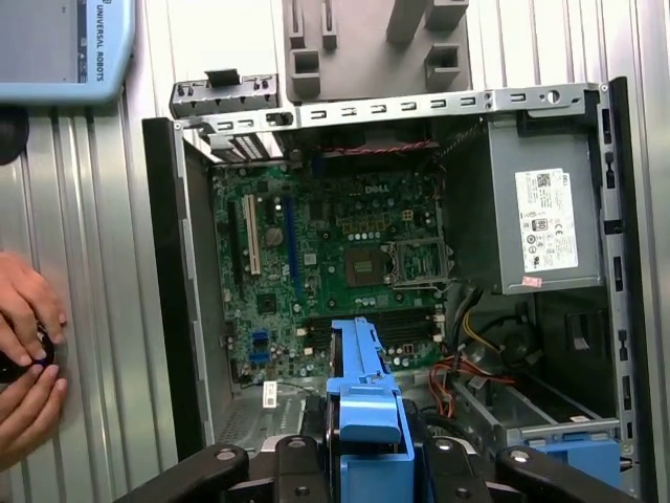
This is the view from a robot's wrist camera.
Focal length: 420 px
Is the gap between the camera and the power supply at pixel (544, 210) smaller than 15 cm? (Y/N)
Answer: N
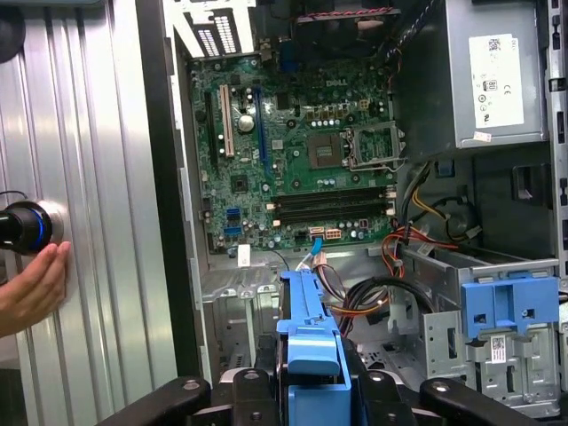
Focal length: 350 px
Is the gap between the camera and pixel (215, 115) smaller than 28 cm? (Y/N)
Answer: N
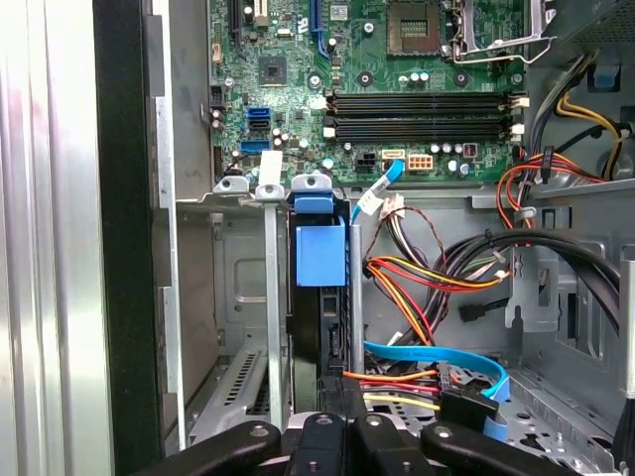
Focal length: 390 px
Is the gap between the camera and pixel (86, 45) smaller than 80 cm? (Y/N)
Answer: Y
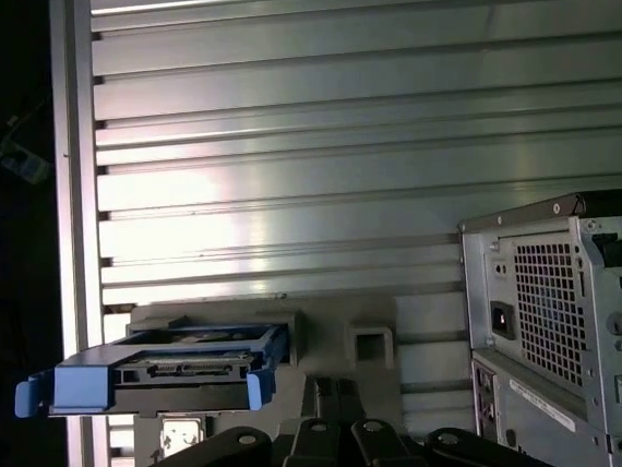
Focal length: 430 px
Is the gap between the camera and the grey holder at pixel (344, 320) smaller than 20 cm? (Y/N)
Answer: N
